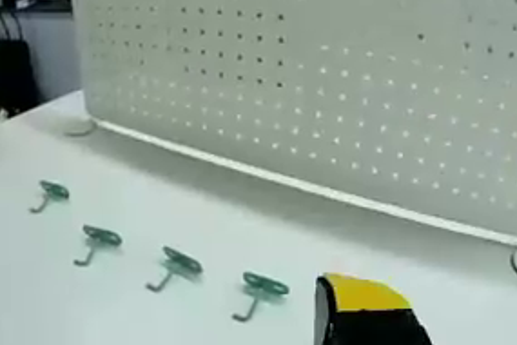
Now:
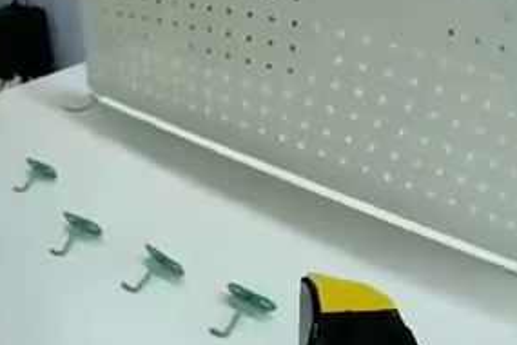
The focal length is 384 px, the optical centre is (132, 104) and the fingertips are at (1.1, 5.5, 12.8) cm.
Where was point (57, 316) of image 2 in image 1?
[88, 319]
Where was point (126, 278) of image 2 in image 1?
[149, 280]
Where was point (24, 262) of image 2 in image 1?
[49, 273]
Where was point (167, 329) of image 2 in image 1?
[189, 322]
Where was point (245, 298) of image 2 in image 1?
[259, 285]
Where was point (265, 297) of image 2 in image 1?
[278, 282]
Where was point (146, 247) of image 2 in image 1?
[164, 250]
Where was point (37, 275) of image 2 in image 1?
[62, 284]
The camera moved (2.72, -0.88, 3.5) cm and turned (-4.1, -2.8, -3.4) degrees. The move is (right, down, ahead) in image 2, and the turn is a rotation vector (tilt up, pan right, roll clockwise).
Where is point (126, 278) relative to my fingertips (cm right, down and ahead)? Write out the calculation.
Match in image 1: (149, 280)
Lens distortion: large, but it has little effect on this depth
Corrected for the turn = (149, 280) rotated by (4.1, 2.8, 3.4) degrees = (158, 249)
Disparity in x = 158 - 126 = 32 px
Pixels from centre = 158 - 132 = 26 px
Depth = (focal length × move right - pixels from centre × move ahead) / disparity = (384 × 2.72 - 26 × 3.5) / 32 = (1044.48 - 91) / 32 = 953.48 / 32 = 29.8 cm
Right of the camera ≈ -0.6 cm
Down from the camera ≈ 14.5 cm
Offset = (right, down, depth) - fingertips = (-0.6, 14.5, 29.8) - (1.1, 5.5, 12.8) = (-1.7, 9.0, 17.0) cm
Between the fingers? no
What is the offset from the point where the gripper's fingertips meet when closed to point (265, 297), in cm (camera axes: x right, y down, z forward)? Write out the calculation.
Match in image 1: (278, 282)
Lens distortion: large, but it has little effect on this depth
Corrected for the turn = (278, 282) rotated by (4.1, 2.8, 3.4) degrees = (285, 261)
Disparity in y = 261 - 297 = -36 px
Pixels from centre = 261 - 104 = 157 px
Depth = (focal length × move down - pixels from centre × move ahead) / disparity = (384 × (-0.88) - 157 × 3.5) / (-36) = (-337.92 - 549.5) / (-36) = -887.42 / (-36) = 24.7 cm
Right of the camera ≈ 9.8 cm
Down from the camera ≈ 14.3 cm
Offset = (right, down, depth) - fingertips = (9.8, 14.3, 24.7) - (1.1, 5.5, 12.8) = (8.7, 8.8, 11.9) cm
Between the fingers? no
